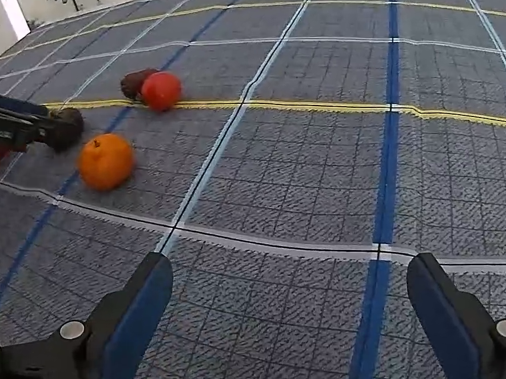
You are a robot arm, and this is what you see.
the dark brown fruit at (131, 85) distance from viewpoint: 26.1 centimeters.
the red fruit at (159, 88) aperture needed: 3.1 centimeters.
the orange at (106, 160) z distance from camera: 19.0 centimeters.
